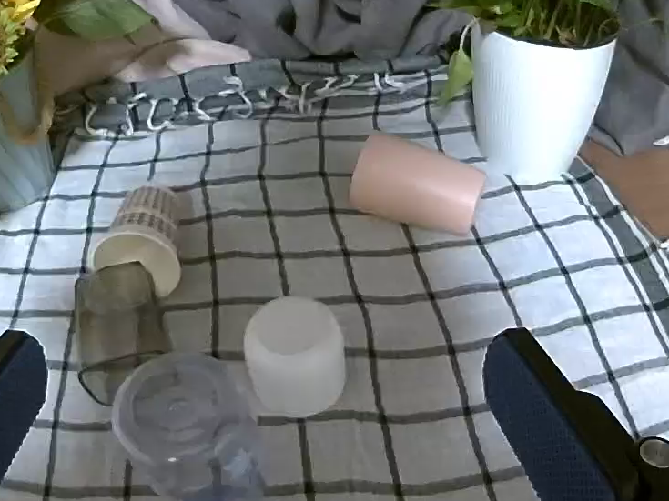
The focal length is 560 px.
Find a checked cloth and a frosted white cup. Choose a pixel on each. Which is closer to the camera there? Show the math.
Checked cloth: at (439, 499), depth ≈ 29.1 cm
Frosted white cup: at (293, 355), depth ≈ 32.5 cm
Depths: 29.1 < 32.5
Closer: checked cloth
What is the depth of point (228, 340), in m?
0.410
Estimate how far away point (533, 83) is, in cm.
42.6
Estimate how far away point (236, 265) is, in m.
0.469
